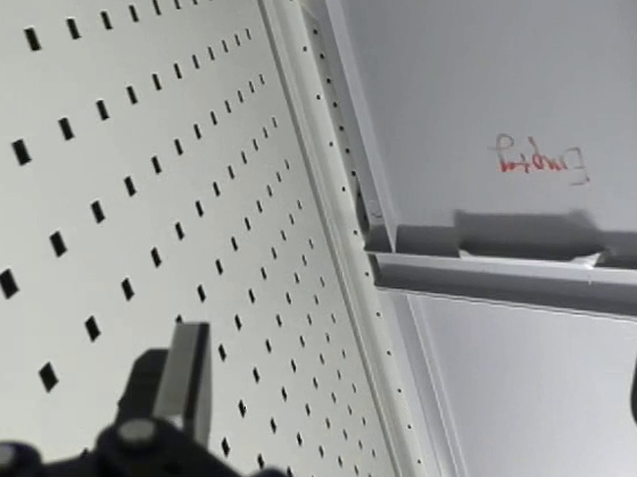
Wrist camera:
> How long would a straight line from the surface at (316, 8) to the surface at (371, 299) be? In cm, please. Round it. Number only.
29
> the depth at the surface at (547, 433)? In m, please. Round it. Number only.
0.74
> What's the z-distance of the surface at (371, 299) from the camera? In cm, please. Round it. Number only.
81
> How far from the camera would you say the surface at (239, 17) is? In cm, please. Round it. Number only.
62
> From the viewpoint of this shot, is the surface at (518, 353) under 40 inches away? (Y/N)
Y
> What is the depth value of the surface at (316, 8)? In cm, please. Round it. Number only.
73
